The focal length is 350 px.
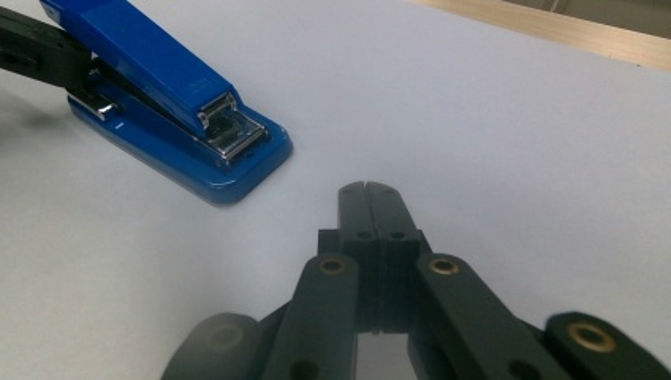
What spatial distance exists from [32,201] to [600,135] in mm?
275

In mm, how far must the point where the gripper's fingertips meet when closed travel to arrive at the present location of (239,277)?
55

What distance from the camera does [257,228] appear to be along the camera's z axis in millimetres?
143

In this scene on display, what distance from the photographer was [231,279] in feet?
0.423

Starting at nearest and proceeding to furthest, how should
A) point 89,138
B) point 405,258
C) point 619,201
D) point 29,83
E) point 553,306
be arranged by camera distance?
point 405,258
point 553,306
point 619,201
point 89,138
point 29,83

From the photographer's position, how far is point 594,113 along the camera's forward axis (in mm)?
185

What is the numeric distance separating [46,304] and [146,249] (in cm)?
3.7

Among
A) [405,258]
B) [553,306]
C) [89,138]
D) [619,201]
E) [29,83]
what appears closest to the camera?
[405,258]

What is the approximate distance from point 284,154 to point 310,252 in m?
0.053

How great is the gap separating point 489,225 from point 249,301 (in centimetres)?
10.0

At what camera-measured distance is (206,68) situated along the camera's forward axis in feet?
0.484

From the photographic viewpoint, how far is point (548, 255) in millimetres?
133

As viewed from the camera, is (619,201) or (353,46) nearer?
(619,201)

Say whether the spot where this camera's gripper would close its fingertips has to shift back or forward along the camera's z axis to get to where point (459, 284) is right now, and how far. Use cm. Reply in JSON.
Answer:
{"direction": "back", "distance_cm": 4.9}

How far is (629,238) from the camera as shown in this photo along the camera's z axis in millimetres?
137

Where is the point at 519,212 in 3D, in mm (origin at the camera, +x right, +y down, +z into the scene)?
(79, 10, 146)

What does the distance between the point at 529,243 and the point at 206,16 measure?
273 mm

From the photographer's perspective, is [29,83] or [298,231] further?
[29,83]

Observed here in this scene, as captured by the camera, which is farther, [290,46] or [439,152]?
[290,46]

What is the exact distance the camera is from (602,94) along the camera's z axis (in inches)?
7.71

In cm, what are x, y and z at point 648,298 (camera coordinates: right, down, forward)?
(11.1, 3.9, 12.1)

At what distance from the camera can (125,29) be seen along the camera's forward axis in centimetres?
14.9

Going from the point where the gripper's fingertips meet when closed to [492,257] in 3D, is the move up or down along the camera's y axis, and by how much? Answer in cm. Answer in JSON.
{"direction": "down", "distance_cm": 2.0}

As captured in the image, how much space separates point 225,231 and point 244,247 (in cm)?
1.2

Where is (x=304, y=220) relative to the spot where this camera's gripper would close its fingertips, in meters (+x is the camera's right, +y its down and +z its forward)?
(-0.022, 0.007, 0.032)

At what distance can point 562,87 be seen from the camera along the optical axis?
0.659 ft

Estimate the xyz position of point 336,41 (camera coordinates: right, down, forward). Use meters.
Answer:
(0.001, -0.103, 0.239)
